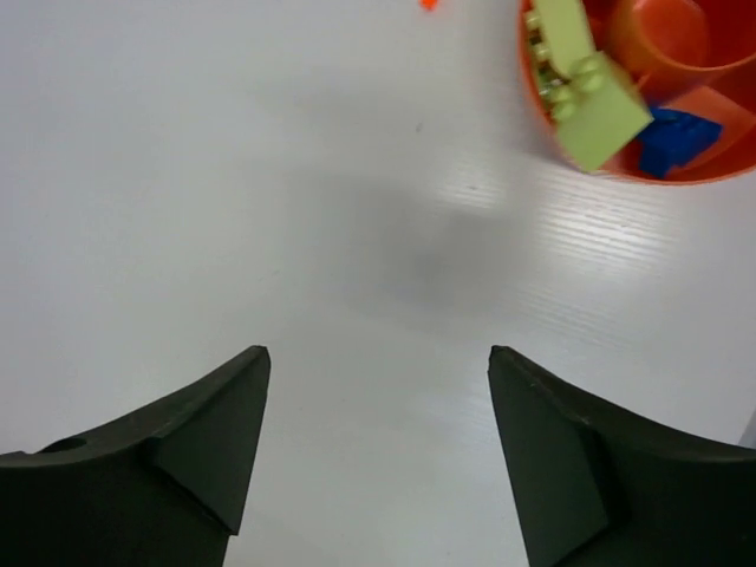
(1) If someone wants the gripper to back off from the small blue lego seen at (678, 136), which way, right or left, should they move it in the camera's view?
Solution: Left
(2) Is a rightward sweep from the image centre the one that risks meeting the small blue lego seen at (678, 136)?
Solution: Yes
